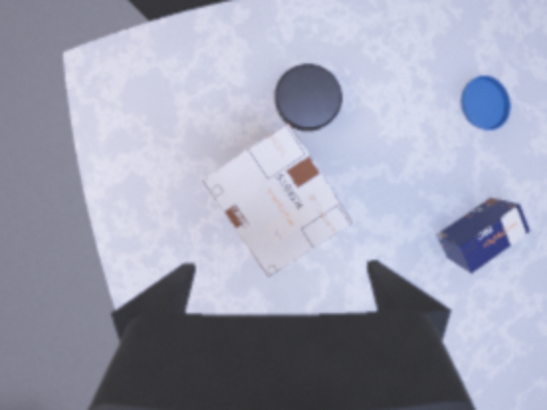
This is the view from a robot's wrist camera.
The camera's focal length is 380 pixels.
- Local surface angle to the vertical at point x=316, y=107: 90 deg
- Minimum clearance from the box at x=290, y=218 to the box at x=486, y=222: 17.3 centimeters
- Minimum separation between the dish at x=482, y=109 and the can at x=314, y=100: 17.4 centimeters
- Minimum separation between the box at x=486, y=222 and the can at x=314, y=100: 21.5 centimeters
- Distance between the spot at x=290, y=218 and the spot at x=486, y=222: 30.2 centimeters
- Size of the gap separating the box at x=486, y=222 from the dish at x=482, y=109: 9.6 centimeters
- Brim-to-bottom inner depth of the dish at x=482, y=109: 1.5 centimeters
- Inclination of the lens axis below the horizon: 83 deg
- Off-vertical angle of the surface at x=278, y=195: 90 deg
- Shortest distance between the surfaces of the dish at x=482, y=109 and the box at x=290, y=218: 23.1 centimeters
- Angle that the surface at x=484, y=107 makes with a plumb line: 89 deg
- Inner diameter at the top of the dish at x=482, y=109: 7.5 centimeters
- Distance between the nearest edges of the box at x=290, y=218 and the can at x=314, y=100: 1.6 centimeters
